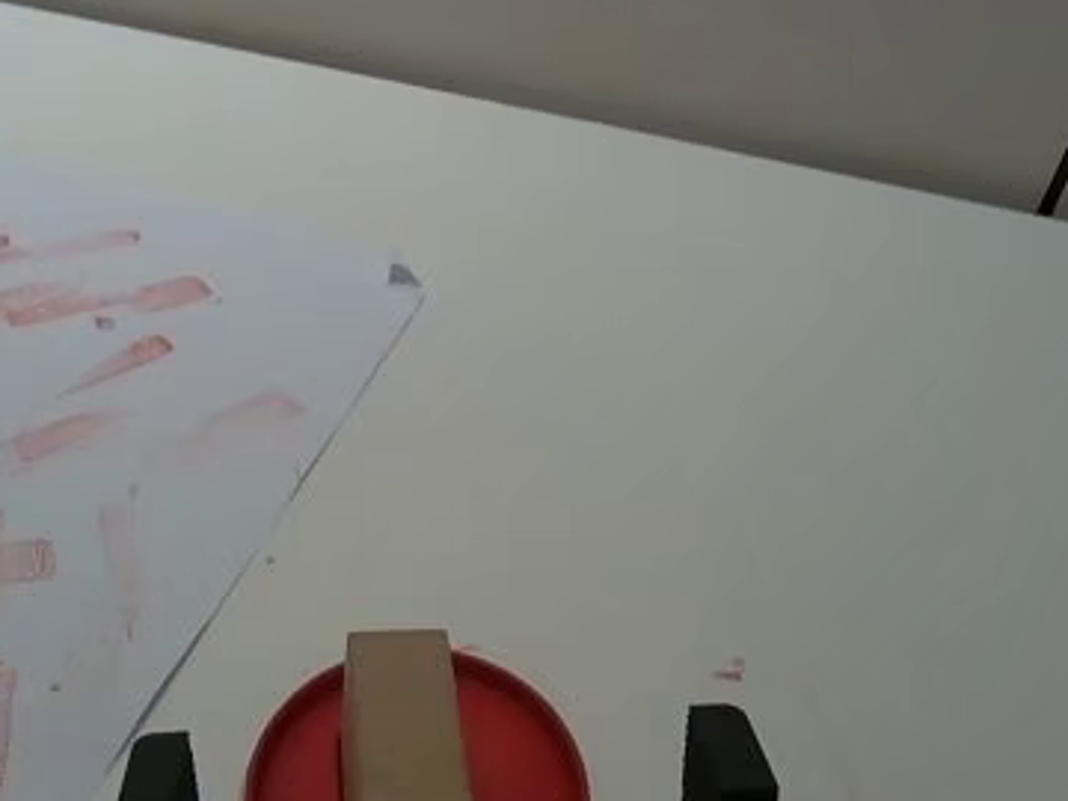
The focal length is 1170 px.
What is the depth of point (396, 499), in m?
0.285
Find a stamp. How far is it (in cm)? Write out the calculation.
Location: (413, 784)
Edge pixels: (346, 795), (470, 790)
Size in pixels = sqrt((470 - 346)**2 + (795 - 790)**2) = 124 px
Real size ~ 1.9 cm
Depth = focal length * real size / size in pixels = 1170 * 1.9 / 124 = 17.9 cm
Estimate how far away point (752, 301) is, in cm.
33.4
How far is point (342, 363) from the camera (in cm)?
31.6
